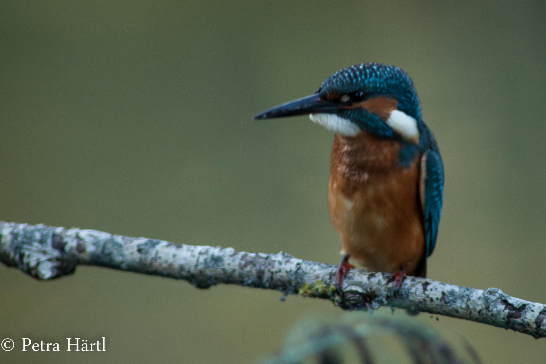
> Before I do anything, I need to know how wide the kingfisher is. In millimetres, please. Roughly is fine.
56
> So how far away from us is the kingfisher in this picture? In millimetres, please. Roughly is fine.
334
